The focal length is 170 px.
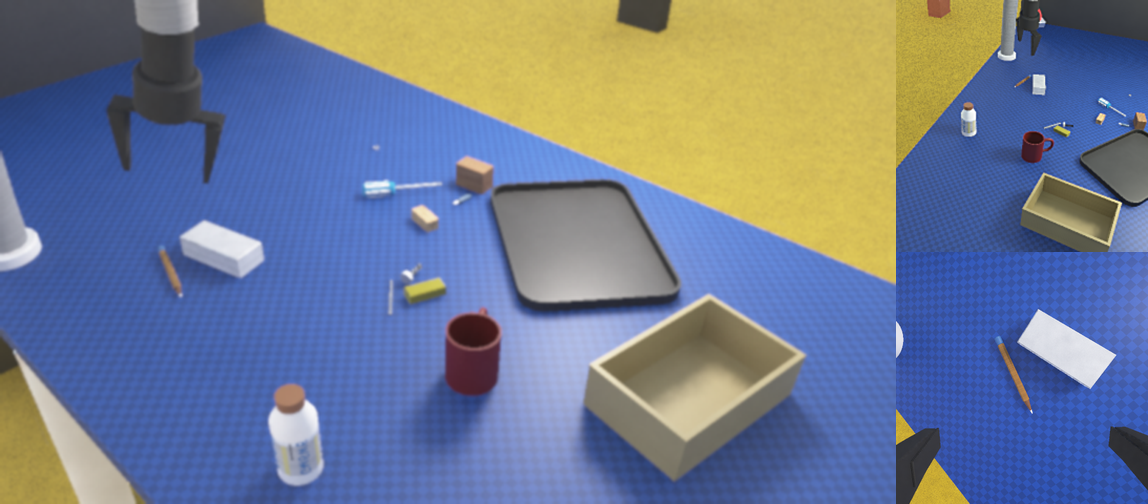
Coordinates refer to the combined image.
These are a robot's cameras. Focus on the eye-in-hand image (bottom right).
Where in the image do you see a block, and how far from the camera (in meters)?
[1065,349], 0.229 meters

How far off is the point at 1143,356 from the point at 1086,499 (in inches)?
8.77

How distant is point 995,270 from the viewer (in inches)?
10.46

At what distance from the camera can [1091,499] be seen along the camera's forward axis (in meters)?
0.275

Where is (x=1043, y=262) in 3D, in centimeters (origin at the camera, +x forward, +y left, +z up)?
(25.7, -3.0, 17.2)

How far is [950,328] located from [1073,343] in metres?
0.200

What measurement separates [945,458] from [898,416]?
1.010 metres

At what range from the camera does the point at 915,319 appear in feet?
0.947

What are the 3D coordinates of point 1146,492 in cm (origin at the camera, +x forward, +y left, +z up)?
(26.5, -17.0, -15.9)

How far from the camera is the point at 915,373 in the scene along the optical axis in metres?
0.297

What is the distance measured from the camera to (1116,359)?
0.256m

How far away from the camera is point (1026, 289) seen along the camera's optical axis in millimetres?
263

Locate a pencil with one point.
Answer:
(1013, 371)

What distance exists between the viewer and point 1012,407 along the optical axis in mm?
279

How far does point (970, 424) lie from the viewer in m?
0.290
